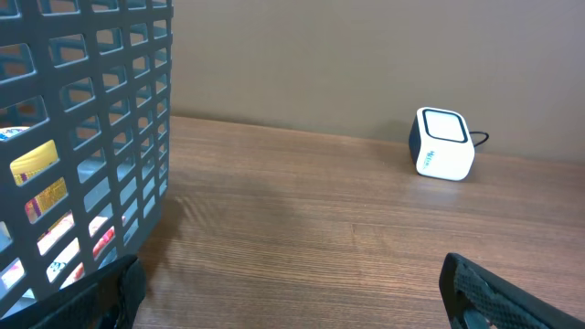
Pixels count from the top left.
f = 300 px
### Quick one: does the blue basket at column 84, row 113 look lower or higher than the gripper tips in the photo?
higher

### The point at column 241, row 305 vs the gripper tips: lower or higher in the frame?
lower

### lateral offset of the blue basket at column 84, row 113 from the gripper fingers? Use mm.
left 112 mm

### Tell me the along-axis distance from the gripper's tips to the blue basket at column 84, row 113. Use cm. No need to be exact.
8 cm

